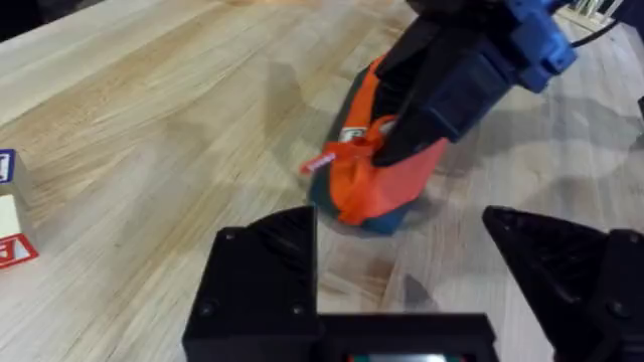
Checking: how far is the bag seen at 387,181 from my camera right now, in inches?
10.3 in
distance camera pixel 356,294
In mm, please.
263 mm
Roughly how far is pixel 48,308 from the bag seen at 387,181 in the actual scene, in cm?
22.4 cm
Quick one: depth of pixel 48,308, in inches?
8.4 in
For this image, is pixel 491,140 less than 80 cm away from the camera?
yes
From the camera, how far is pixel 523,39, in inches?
7.6 in
